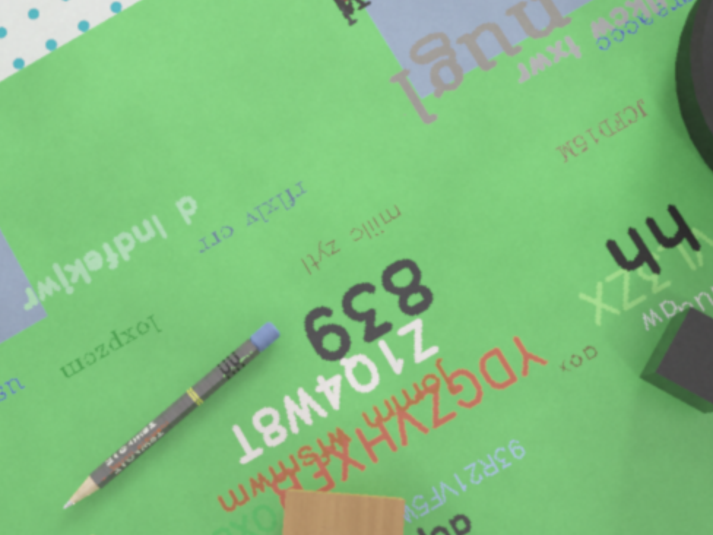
Measured in 3D, the distance from the pencil seen at <177, 411> to the block seen at <699, 360> is 0.221 m.
The camera is separated from the pencil seen at <177, 411> by 0.580 m.
The actual distance between the spot at pixel <291, 507> and the spot at pixel <209, 21> is close to 0.229 m.
The spot at pixel <348, 532> lies at roughly 0.533 m from the camera.
From the viewpoint of this photo, the block seen at <699, 360> is 0.561 m away.
Between the spot at pixel <291, 507> and the spot at pixel <209, 21>, the object deeper in the scene is the spot at pixel <209, 21>.
The depth of the spot at pixel <208, 27> is 0.615 m.
